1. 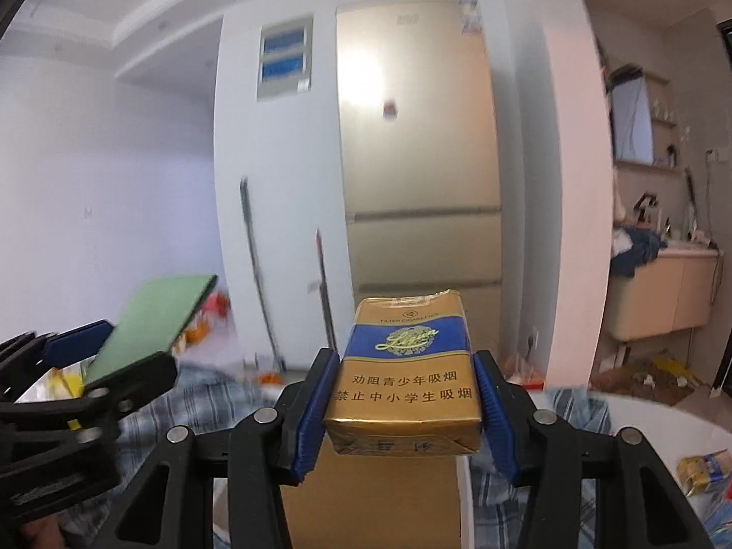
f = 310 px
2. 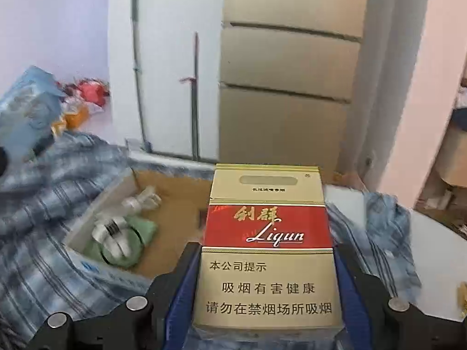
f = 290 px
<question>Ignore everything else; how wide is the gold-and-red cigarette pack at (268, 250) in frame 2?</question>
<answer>Close to 5.4 cm.</answer>
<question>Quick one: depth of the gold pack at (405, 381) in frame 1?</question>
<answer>Close to 10.3 cm.</answer>
